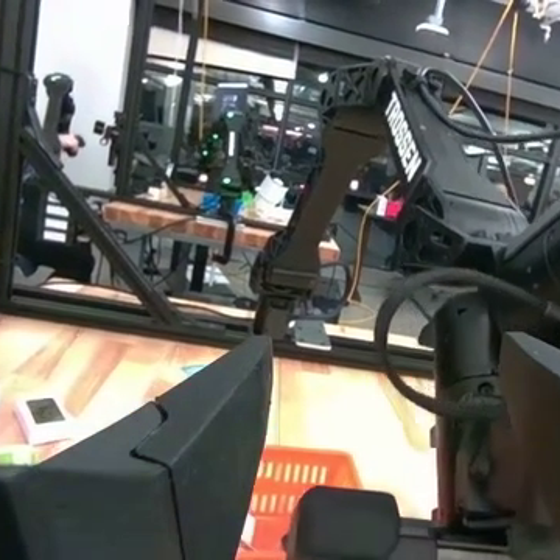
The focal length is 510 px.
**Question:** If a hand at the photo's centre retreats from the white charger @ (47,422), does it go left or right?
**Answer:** right

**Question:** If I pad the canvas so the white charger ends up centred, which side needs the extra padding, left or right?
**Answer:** left

